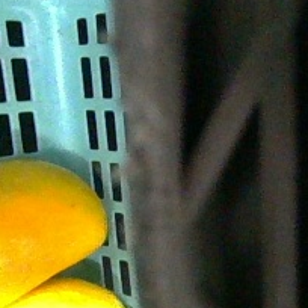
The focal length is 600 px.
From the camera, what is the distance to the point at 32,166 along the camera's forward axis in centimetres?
29.4

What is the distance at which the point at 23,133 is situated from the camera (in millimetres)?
327

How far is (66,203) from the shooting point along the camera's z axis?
28.9 cm

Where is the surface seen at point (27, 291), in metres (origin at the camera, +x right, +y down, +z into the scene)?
(-0.057, 0.064, 0.288)

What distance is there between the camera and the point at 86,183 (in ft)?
1.087

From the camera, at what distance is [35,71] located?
13.08 inches

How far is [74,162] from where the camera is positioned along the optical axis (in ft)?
1.101

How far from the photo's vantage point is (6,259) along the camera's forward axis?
26.9 cm

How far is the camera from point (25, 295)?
0.955 feet

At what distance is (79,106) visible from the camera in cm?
33.2
